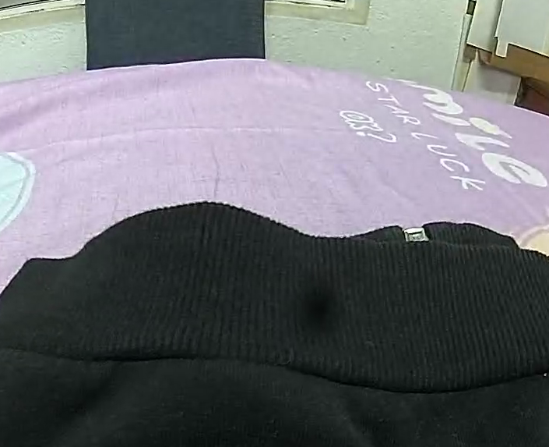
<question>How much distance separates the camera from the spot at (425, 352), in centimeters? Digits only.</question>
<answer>12.3</answer>
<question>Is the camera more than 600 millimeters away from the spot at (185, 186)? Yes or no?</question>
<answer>No.</answer>
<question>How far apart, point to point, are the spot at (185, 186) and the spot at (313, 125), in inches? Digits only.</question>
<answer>5.1</answer>
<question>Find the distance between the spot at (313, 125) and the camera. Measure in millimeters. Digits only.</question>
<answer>349</answer>
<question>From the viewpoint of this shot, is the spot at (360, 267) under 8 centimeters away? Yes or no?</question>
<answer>No.</answer>
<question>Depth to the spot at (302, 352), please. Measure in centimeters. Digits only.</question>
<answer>11.8</answer>
